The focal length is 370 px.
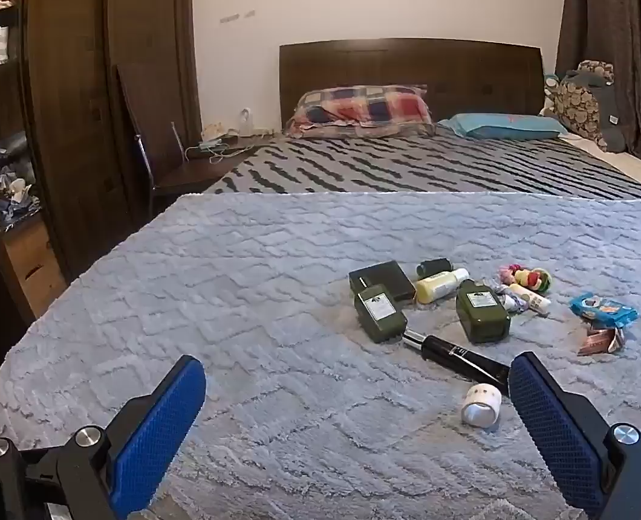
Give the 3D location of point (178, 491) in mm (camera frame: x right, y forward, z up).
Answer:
(-133, 269, -206)

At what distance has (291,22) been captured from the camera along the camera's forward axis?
5.827 ft

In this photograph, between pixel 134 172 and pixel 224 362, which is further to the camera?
pixel 134 172

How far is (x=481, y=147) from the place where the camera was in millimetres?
1334

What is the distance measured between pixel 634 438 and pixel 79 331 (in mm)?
576

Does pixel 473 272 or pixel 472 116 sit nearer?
pixel 473 272

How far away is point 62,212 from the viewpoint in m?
1.153

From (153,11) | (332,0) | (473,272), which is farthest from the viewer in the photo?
(332,0)

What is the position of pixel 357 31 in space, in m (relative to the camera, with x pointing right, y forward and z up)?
(0.170, 1.753, 1.243)

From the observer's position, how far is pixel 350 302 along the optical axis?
0.480 meters

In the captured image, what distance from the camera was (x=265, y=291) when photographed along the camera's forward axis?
0.517 meters

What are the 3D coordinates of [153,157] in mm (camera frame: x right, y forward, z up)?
(-770, 1534, 454)

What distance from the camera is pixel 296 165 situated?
4.128ft

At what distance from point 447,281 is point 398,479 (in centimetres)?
27.7

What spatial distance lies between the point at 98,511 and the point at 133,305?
513mm

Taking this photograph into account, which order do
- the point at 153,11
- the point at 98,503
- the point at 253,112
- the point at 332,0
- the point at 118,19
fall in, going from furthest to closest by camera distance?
the point at 253,112 > the point at 332,0 > the point at 153,11 > the point at 118,19 > the point at 98,503

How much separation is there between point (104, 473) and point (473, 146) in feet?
4.980

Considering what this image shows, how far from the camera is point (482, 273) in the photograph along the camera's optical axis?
1.674ft

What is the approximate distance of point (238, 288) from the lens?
20.92 inches

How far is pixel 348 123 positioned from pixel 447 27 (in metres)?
0.867

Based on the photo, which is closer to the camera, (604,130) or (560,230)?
(560,230)

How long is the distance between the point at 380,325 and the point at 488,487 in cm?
21.2

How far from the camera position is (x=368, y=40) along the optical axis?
5.684 feet
